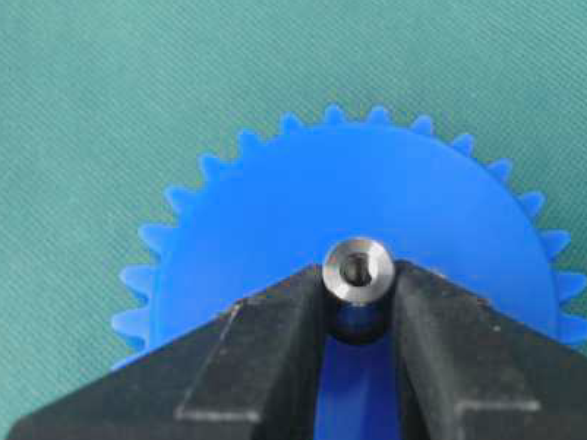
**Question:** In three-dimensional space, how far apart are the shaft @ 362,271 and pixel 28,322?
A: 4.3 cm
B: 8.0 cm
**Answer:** B: 8.0 cm

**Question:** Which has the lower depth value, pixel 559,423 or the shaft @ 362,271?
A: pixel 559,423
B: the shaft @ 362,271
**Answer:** A: pixel 559,423

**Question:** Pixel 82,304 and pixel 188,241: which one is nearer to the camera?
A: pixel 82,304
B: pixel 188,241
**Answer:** B: pixel 188,241

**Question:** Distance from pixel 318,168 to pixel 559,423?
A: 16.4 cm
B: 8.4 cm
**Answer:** B: 8.4 cm

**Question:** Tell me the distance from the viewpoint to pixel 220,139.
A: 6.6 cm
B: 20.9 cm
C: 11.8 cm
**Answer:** B: 20.9 cm

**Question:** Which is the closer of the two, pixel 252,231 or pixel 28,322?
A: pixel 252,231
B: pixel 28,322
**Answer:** A: pixel 252,231

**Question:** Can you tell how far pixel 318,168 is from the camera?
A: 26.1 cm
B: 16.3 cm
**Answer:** B: 16.3 cm

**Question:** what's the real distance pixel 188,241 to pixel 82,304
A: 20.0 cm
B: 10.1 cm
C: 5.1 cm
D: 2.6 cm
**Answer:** C: 5.1 cm

